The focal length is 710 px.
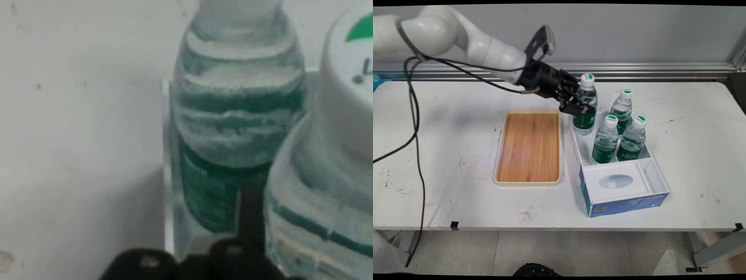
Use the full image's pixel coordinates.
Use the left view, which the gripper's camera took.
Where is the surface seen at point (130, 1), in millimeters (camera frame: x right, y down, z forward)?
(-42, -105, 535)

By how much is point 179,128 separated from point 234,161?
3.1 cm

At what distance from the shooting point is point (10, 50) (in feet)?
1.668

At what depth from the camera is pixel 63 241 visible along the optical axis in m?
0.415

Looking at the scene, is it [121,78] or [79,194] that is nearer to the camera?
[79,194]

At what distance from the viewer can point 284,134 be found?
0.311 m

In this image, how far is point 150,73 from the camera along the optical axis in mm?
490

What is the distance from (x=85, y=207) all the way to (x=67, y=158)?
3.9 cm

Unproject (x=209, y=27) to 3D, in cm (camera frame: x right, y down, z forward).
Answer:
(0.9, -4.4, 27.7)

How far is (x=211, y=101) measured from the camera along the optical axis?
298mm

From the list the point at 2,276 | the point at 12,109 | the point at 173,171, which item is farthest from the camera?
the point at 12,109

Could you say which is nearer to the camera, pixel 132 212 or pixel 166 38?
pixel 132 212

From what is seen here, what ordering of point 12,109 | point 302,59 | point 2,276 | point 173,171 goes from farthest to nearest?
point 12,109 > point 2,276 > point 173,171 > point 302,59

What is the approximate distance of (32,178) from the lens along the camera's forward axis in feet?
1.449

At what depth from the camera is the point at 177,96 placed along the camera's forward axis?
0.315 m

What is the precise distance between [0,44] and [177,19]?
0.416ft

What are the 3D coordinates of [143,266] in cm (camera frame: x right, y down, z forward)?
(-0.8, 2.3, 13.2)

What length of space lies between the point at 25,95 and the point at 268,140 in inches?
8.95

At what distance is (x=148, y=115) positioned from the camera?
1.532 feet

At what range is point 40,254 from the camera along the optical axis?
41.1 cm

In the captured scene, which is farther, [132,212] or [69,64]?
[69,64]

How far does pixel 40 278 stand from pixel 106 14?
0.211 m

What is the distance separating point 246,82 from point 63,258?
0.176 metres
